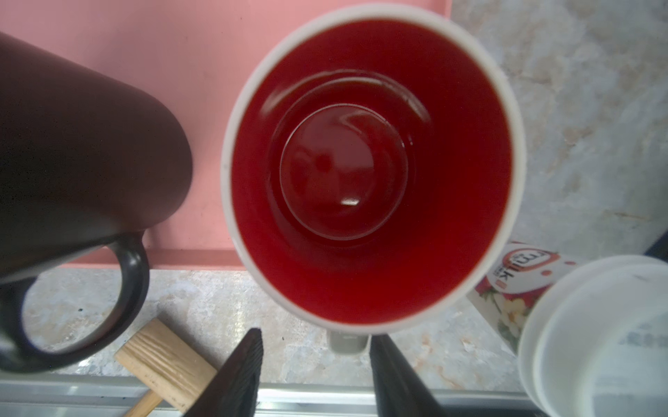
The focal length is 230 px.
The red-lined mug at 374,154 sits 13.3 centimetres from the camera.
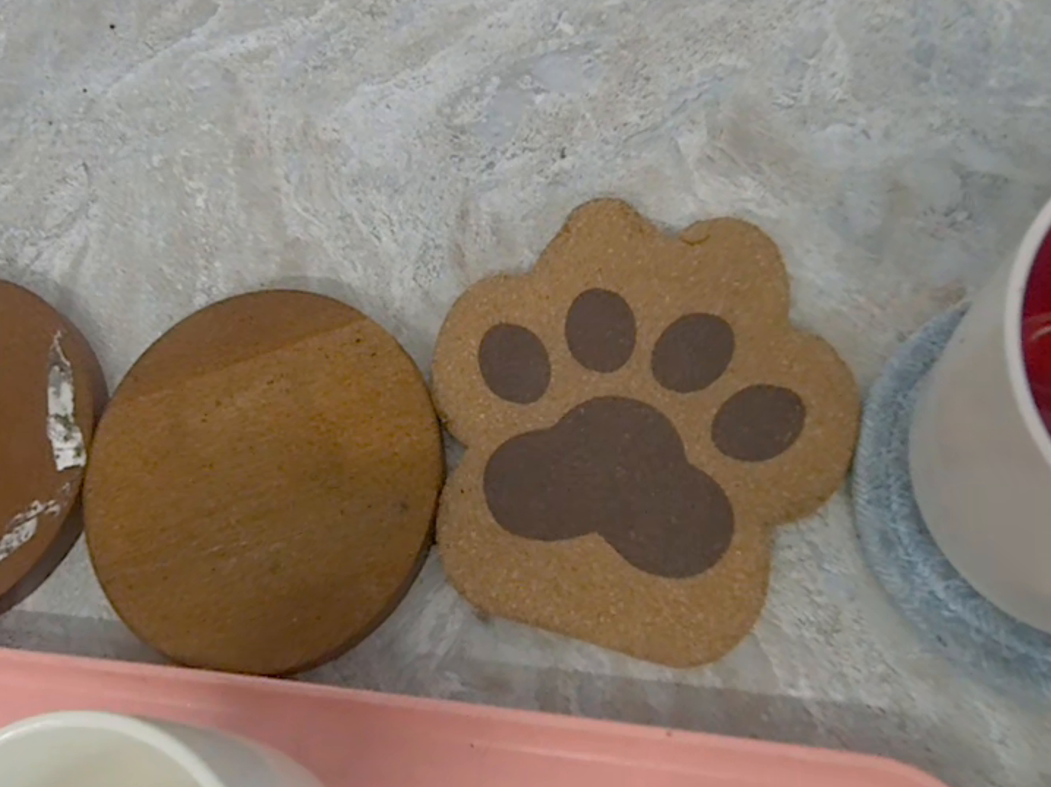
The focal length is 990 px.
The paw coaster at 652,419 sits 27.3 centimetres from the camera.
